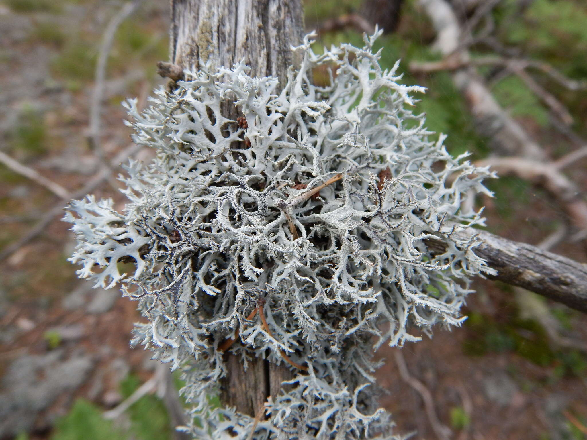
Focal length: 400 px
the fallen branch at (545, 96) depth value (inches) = 17.9
